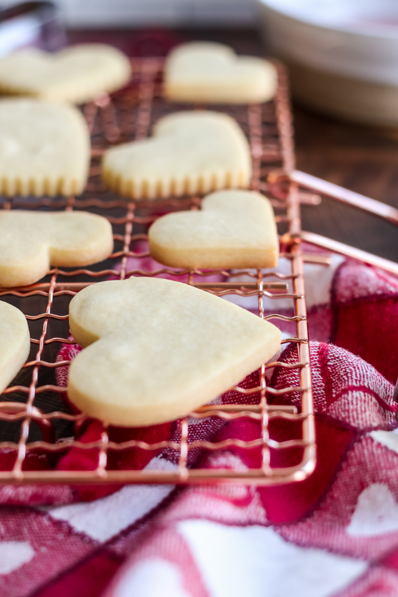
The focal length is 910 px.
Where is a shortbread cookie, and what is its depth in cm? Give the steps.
Location: (158, 349)
Edge pixels: (74, 358), (278, 336)
Size in the image = sqrt((278 - 74)**2 + (358 - 336)**2) = 205 px
Real size ~ 7.0 cm
Distance from the camera = focal length * real size / size in the image = 910 * 7.0 / 205 = 31.1 cm
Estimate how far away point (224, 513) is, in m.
0.286
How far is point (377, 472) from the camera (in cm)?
29.6
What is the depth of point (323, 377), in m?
0.337
